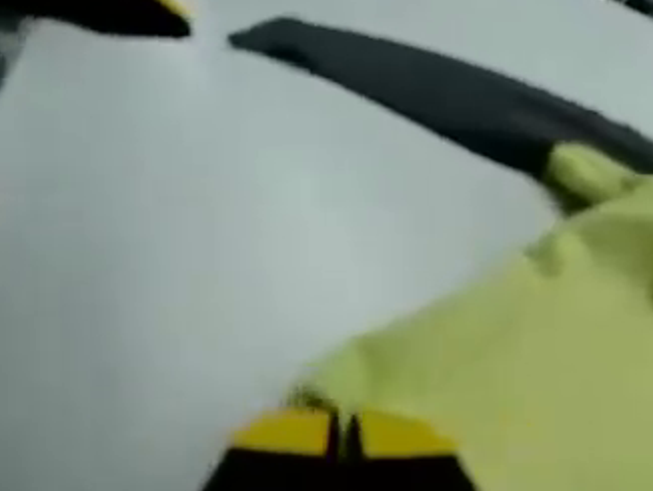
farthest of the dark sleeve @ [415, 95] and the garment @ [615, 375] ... The dark sleeve
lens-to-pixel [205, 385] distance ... 13.6cm
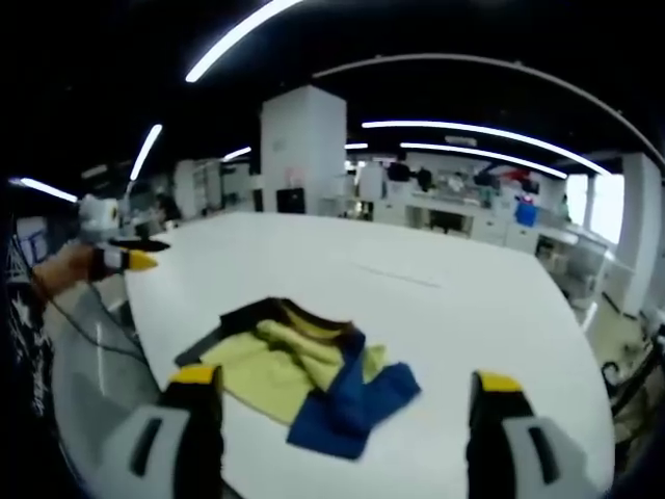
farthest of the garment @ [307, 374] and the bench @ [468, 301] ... The bench
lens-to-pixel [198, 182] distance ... 481.2cm
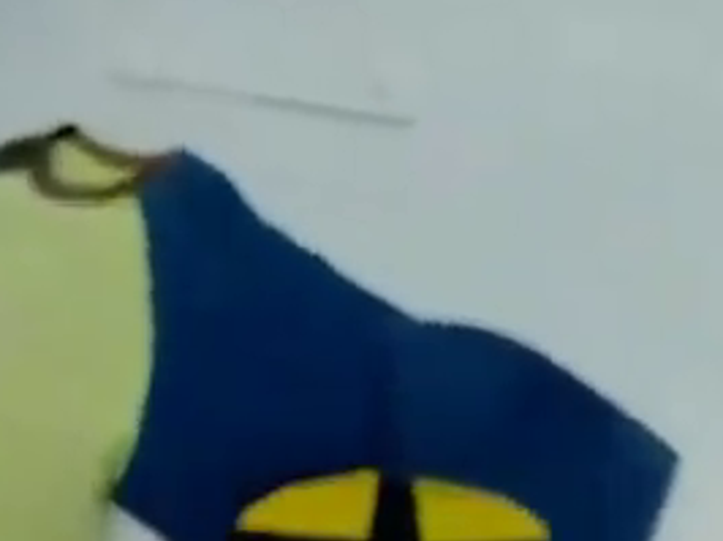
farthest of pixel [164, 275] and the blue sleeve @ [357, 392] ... Pixel [164, 275]
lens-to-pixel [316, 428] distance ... 21.5cm
